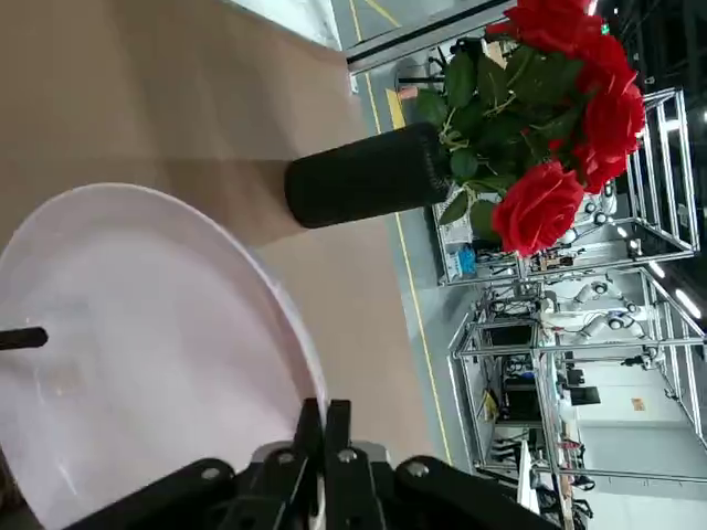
If I'm looking through this camera, how far away is the pale plate at (x=155, y=343)? No need to be exact. -> approx. 19 centimetres
Give the depth of the spot at pixel (x=48, y=476) relative to the camera. No need to be exact. -> approx. 19 centimetres
please estimate depth for the spot at pixel (x=164, y=308)
No need to be exact. -> approx. 18 centimetres
For this image, determine the depth of the spot at pixel (x=544, y=154). No need to be exact. -> approx. 45 centimetres
If I drew a straight line from the pale plate at (x=155, y=343) to the spot at pixel (x=544, y=154), how long would it be? No need to be exact. -> approx. 42 centimetres
